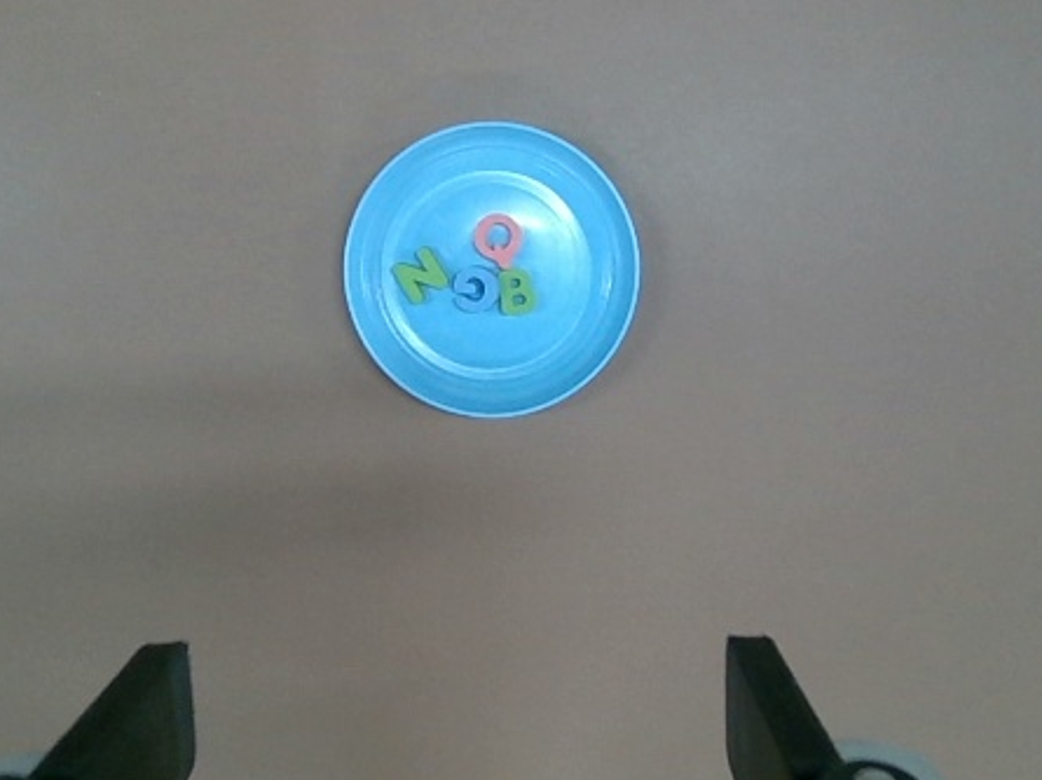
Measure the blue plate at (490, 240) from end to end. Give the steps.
Physical span ~ 19.7 cm
Edge pixels: (491, 122), (491, 415)
Span in the image = 415 - 122 = 293 px
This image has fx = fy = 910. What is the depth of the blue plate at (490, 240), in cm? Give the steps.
Depth = focal length * physical span / span in the image = 910 * 19.7 / 293 = 61.2 cm
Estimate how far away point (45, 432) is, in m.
0.637
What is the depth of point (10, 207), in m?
0.623
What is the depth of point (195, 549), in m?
0.645
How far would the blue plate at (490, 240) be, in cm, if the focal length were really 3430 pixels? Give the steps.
Depth = focal length * physical span / span in the image = 3430 * 19.7 / 293 = 230.6 cm
